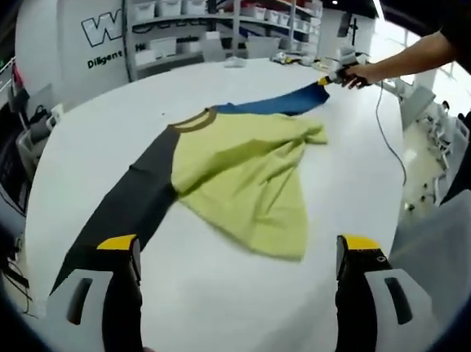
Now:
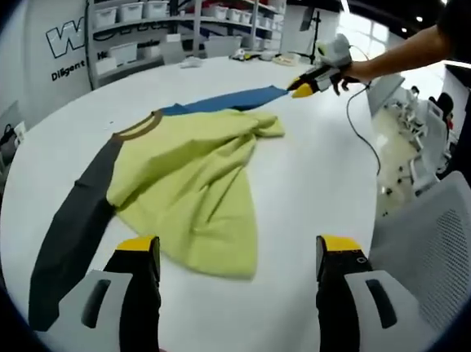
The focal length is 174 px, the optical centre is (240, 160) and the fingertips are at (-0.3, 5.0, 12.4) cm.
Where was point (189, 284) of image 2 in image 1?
[248, 263]
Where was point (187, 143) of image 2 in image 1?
[248, 142]
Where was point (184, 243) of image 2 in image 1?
[248, 228]
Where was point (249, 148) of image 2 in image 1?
[300, 152]
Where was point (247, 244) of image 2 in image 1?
[299, 232]
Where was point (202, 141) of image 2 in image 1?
[262, 141]
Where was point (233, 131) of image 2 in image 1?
[287, 135]
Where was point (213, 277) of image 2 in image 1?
[269, 257]
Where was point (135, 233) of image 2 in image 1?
[200, 218]
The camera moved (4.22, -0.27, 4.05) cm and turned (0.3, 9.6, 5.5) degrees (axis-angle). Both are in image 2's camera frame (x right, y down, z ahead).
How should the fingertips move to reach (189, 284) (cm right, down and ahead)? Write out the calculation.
Match in image 1: (248, 263)
Lens distortion: too large to triangulate
Depth ≈ 13.5 cm
Right of the camera ≈ -5.1 cm
Down from the camera ≈ 12.5 cm
Offset = (right, down, depth) - fingertips = (-5.1, 12.5, 13.5) - (-0.3, 5.0, 12.4) = (-4.8, 7.5, 1.1) cm
Between the fingers? no
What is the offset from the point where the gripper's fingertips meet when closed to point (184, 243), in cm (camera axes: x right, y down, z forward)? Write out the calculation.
Match in image 1: (248, 228)
Lens distortion: too large to triangulate
Depth ≈ 15.7 cm
Right of the camera ≈ -5.8 cm
Down from the camera ≈ 8.5 cm
Offset = (right, down, depth) - fingertips = (-5.8, 8.5, 15.7) - (-0.3, 5.0, 12.4) = (-5.5, 3.5, 3.3) cm
Between the fingers? no
